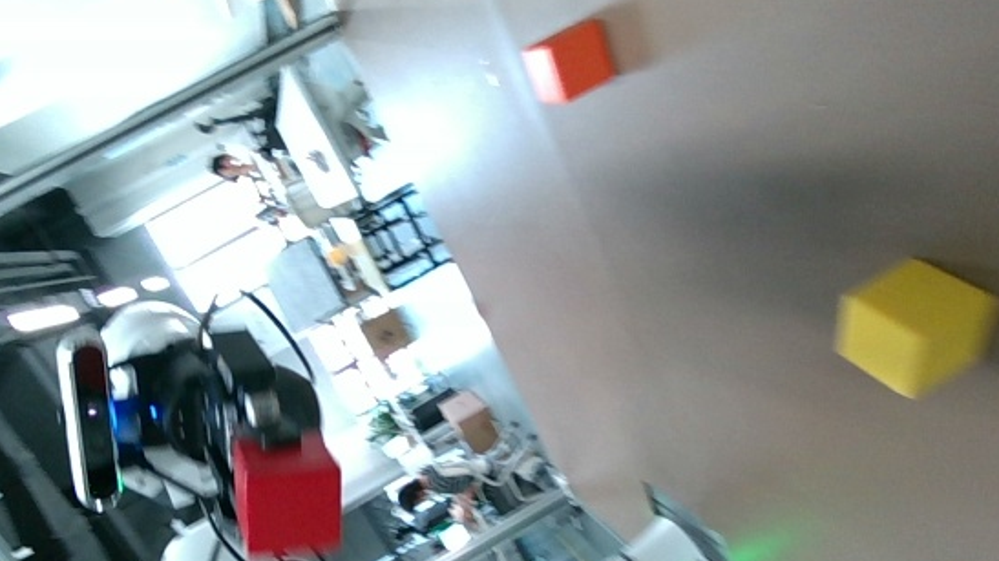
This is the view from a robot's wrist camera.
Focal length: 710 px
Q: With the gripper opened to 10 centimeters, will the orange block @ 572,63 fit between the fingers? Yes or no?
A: yes
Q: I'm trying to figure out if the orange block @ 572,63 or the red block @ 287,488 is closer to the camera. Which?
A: the red block
